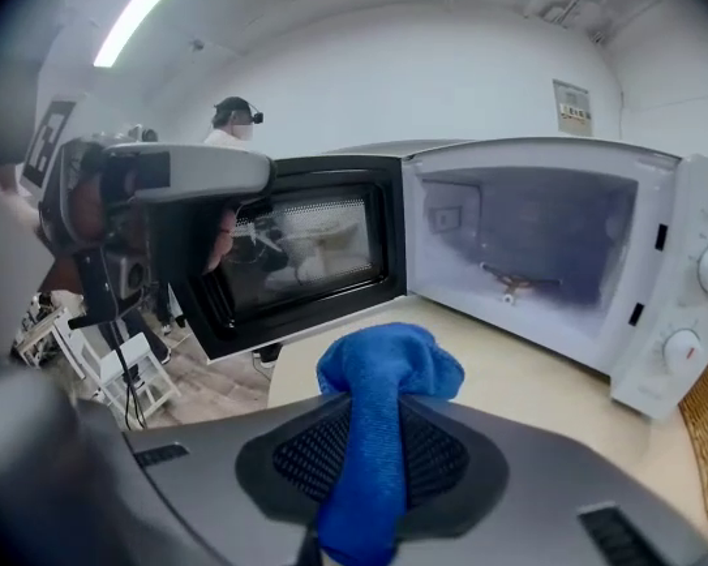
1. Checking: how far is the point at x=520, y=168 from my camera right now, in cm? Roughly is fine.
Approximately 16 centimeters.
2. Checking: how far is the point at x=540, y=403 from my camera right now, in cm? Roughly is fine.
Approximately 13 centimeters.
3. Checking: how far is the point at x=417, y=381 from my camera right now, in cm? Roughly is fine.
Approximately 10 centimeters.
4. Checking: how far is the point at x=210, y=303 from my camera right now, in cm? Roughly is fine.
Approximately 23 centimeters.
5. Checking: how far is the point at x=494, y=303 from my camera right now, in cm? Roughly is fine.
Approximately 24 centimeters.
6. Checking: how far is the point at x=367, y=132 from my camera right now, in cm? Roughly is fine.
Approximately 157 centimeters.
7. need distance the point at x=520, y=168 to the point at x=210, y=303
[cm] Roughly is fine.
~41 centimeters
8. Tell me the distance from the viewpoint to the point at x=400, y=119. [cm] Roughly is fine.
Somewhere near 144 centimeters.
